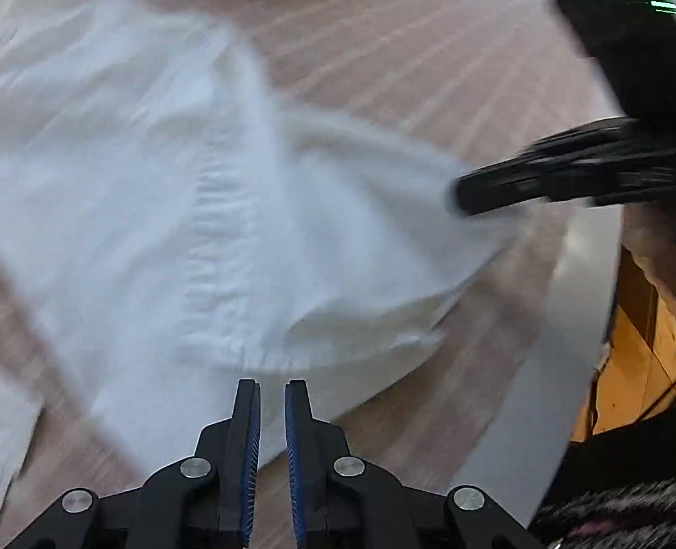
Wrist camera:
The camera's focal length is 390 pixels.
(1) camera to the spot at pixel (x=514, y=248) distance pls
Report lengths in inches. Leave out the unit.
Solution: 9.8
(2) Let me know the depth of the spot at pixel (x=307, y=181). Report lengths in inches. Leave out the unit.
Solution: 8.6
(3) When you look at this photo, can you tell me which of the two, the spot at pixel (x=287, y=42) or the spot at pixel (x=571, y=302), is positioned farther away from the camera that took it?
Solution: spot at pixel (x=287, y=42)
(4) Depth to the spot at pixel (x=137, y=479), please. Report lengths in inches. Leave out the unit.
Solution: 5.1
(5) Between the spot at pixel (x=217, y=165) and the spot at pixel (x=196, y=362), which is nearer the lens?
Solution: spot at pixel (x=196, y=362)
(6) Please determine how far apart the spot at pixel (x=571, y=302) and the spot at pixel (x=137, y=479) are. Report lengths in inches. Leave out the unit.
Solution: 11.2
